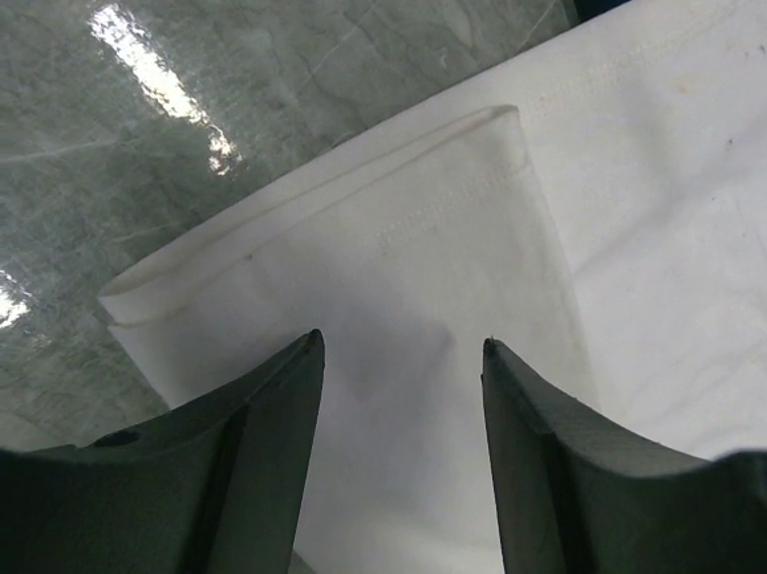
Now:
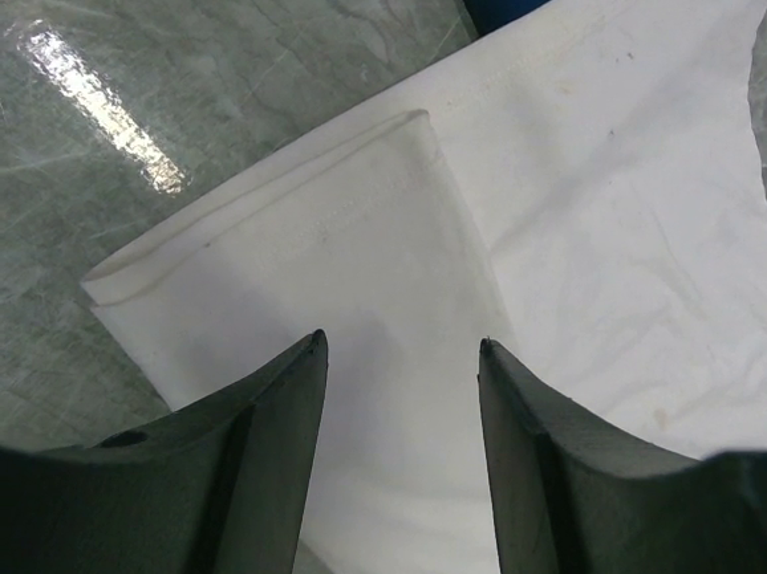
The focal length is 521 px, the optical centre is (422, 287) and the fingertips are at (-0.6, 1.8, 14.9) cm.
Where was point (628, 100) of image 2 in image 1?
[754, 102]
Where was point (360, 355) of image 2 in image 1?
[413, 385]
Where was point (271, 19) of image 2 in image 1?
out of view
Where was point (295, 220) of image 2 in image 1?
[351, 230]
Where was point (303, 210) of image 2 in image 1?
[361, 218]
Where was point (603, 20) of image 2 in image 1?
[736, 3]
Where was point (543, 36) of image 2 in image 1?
[663, 20]
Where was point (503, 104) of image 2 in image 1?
[606, 102]
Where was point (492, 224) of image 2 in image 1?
[580, 243]
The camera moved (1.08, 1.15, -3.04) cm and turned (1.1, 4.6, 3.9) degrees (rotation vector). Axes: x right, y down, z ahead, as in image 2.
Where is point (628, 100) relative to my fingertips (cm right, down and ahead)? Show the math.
Same point in image 1: (754, 102)
Lens distortion: small
With the camera's turn undone = (754, 102) rotated by (-1.1, -4.6, -3.9) degrees = (684, 102)
Disparity in x = 684 - 628 = 56 px
Pixels from centre = 684 - 422 = 262 px
Depth = (focal length · move right - pixels from centre · move ahead) / disparity = (521 · 1.08 - 262 · (-3.04)) / 56 = (562.68 - (-796.48)) / 56 = 1359.16 / 56 = 24.3 cm
Right of the camera = (x - centre x) · depth / focal length = (628 - 422) · 24.3 / 521 = 9.6 cm
Down from the camera = (y - centre y) · depth / focal length = (100 - 287) · 24.3 / 521 = -8.7 cm
From the fingertips = (right, down, depth) - fingertips = (9.6, -8.7, 24.3) - (-0.6, 1.8, 14.9) = (10.2, -10.5, 9.4) cm
If I closed now, would that point be between the fingertips? no
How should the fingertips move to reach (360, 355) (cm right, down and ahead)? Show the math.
Same point in image 1: (413, 385)
Lens distortion: small
With the camera's turn undone = (413, 385) rotated by (-1.1, -4.6, -3.9) degrees = (378, 398)
Disparity in y = 398 - 355 = 43 px
Pixels from centre = 398 - 287 = 111 px
Depth = (focal length · move down - pixels from centre · move ahead) / disparity = (521 · 1.15 - 111 · (-3.04)) / 43 = (599.15 - (-337.44)) / 43 = 936.59 / 43 = 21.8 cm
Right of the camera = (x - centre x) · depth / focal length = (360 - 422) · 21.8 / 521 = -2.6 cm
Down from the camera = (y - centre y) · depth / focal length = (355 - 287) · 21.8 / 521 = 2.8 cm
From the fingertips = (right, down, depth) - fingertips = (-2.6, 2.8, 21.8) - (-0.6, 1.8, 14.9) = (-2.0, 1.0, 6.9) cm
If I closed now, would that point be between the fingertips? no
